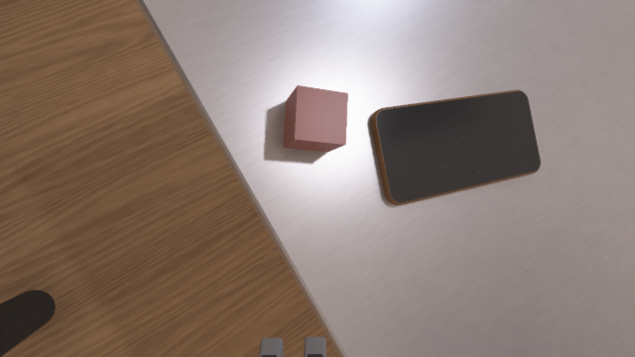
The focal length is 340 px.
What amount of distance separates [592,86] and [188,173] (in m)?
0.853

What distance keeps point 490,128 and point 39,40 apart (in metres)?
1.036

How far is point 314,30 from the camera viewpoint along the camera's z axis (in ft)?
0.851

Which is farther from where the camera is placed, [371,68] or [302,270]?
[371,68]

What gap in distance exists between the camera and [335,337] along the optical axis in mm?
249

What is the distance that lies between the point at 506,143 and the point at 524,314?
15.3 centimetres

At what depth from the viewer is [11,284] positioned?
78.6cm

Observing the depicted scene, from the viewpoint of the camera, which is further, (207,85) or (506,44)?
(506,44)

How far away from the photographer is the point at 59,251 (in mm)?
817

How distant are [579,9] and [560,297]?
290 millimetres

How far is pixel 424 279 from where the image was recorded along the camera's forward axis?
10.78 inches

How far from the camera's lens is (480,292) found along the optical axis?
0.289m

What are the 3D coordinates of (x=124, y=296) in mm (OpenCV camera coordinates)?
(-485, 295, 852)

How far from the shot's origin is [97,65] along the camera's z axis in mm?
868

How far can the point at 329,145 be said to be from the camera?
0.227 m

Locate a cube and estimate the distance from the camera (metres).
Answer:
[316,119], 0.218 metres

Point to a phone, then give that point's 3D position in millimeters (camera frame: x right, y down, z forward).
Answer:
(453, 145), at (113, -28, 281)

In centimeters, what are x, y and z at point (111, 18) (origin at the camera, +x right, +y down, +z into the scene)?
(-53.7, -41.8, 88.5)
